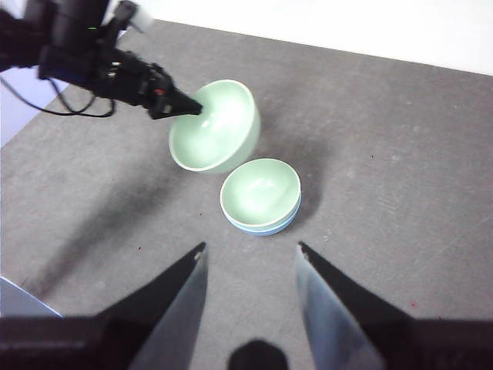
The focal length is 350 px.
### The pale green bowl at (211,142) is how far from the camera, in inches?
Around 22.3 inches

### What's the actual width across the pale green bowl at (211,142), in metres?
Around 0.149 metres

